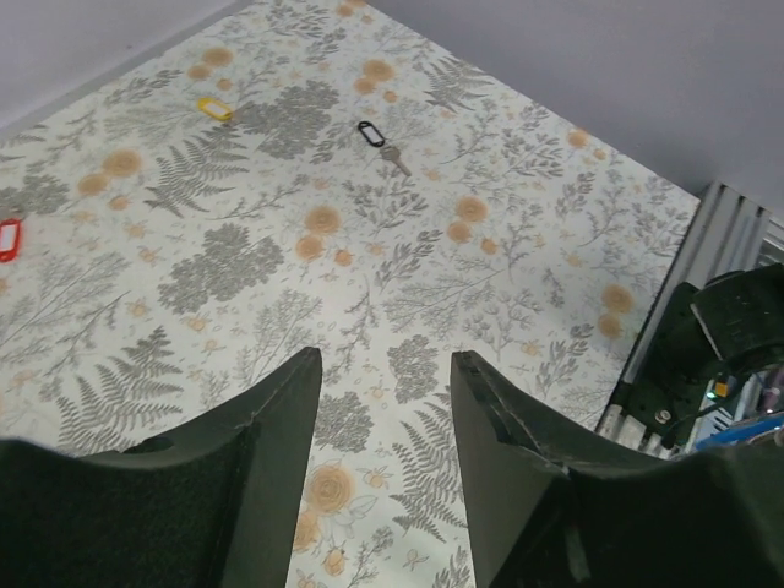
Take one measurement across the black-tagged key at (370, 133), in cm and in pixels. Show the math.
Physical size ≈ 4.7 cm
Edges: (359, 122), (383, 146)
Apparent size = √((383 − 359)² + (146 − 122)²) = 34 px
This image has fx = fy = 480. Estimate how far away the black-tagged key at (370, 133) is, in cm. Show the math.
Depth = focal length × physical size ÷ apparent size = 480 × 4.7 ÷ 34 = 66.4 cm
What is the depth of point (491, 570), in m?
0.092
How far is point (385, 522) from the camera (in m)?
0.411
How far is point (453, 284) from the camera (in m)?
0.533
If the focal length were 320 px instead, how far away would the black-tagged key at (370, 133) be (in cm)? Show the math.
Depth = focal length × physical size ÷ apparent size = 320 × 4.7 ÷ 34 = 44.2 cm
